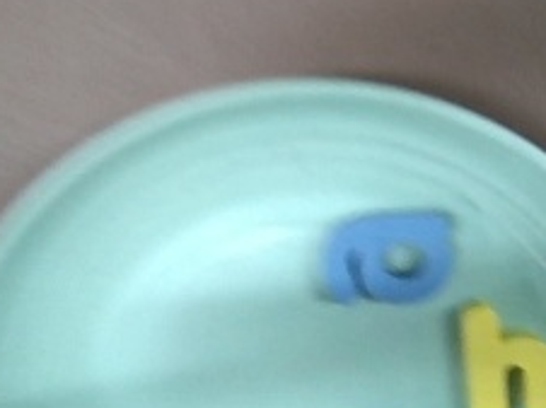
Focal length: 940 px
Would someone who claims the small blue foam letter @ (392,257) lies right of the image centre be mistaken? no
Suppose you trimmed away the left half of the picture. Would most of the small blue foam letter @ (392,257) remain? yes
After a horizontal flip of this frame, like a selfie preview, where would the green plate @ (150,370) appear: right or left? right
